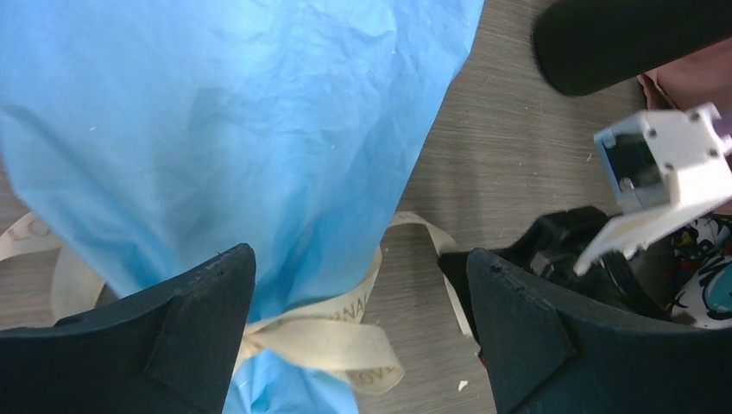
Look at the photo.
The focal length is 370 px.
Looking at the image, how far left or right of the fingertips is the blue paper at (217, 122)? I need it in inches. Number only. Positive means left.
2.5
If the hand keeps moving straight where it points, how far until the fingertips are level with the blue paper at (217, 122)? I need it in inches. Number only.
2.0
